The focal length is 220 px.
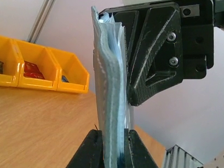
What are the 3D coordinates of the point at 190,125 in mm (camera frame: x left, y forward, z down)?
(-283, 788, 147)

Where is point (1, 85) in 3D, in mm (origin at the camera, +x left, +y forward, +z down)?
(291, 562, 3)

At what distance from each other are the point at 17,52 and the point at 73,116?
0.250 m

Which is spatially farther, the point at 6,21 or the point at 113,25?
the point at 6,21

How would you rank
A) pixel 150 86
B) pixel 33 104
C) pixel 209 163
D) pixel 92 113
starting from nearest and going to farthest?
pixel 150 86, pixel 209 163, pixel 33 104, pixel 92 113

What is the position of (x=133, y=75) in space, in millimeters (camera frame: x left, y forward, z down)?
(-13, 130, -5)

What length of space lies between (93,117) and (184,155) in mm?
373

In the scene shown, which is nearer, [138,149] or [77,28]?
[138,149]

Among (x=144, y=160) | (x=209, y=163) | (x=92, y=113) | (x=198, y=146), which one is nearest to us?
(x=144, y=160)

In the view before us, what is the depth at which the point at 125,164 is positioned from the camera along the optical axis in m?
0.073

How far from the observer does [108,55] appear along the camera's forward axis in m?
0.077

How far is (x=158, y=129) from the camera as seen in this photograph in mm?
831

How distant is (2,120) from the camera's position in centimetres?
50.2

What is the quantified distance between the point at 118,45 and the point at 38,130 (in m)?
0.502

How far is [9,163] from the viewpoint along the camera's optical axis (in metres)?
0.429

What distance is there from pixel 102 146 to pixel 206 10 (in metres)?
0.144

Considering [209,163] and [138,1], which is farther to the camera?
[209,163]

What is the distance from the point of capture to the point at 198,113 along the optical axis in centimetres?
76.8

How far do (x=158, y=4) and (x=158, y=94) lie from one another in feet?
2.118

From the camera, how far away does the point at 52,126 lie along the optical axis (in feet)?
1.873

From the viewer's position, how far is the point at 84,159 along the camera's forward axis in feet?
0.228

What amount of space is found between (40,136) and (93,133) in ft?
1.559

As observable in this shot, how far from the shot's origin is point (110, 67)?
7.7 centimetres
